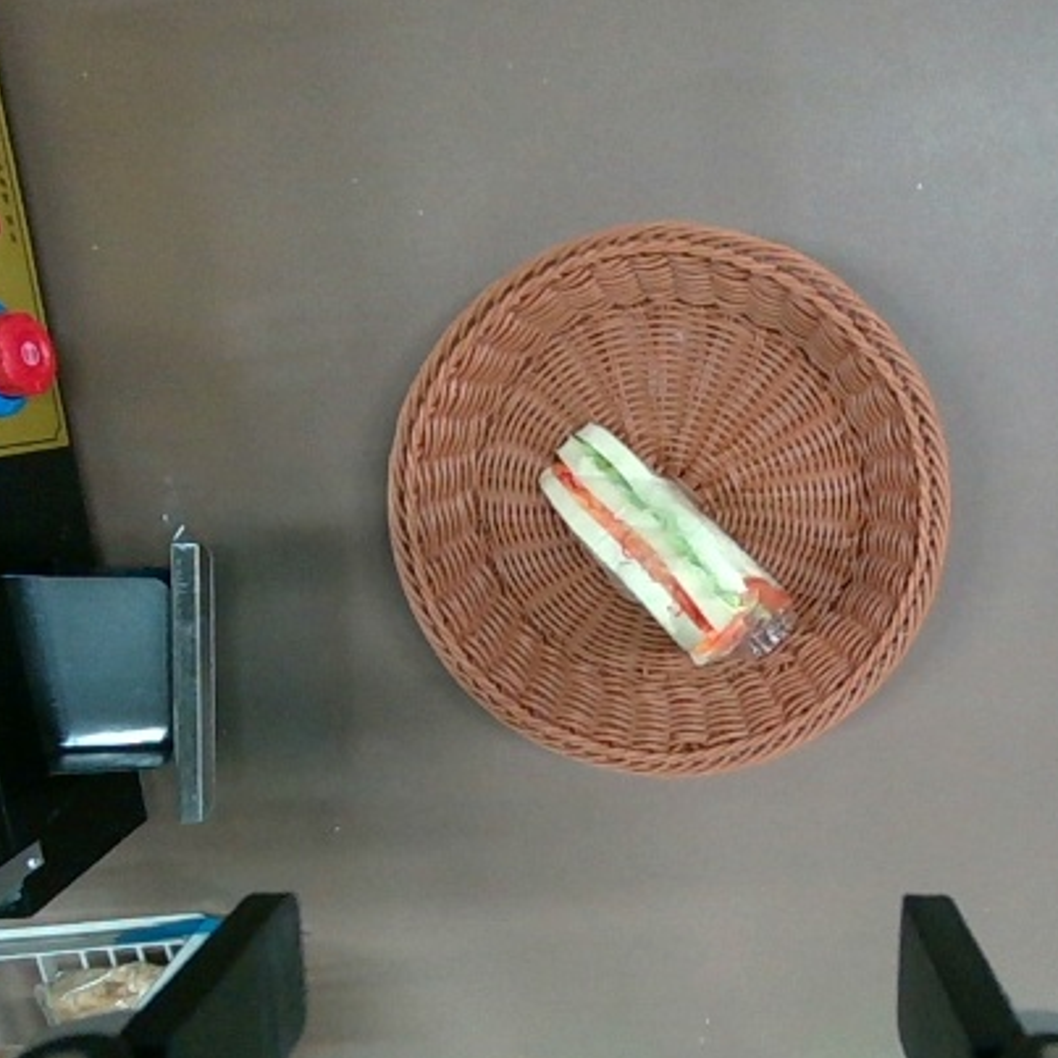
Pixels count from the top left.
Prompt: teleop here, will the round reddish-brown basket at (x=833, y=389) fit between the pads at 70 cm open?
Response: Yep

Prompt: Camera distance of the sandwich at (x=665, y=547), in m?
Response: Approximately 0.497 m

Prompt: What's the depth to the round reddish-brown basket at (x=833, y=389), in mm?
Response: Approximately 550 mm

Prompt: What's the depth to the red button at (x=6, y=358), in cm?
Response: Approximately 49.0 cm

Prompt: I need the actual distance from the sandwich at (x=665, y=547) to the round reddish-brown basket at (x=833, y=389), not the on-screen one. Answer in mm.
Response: Approximately 136 mm

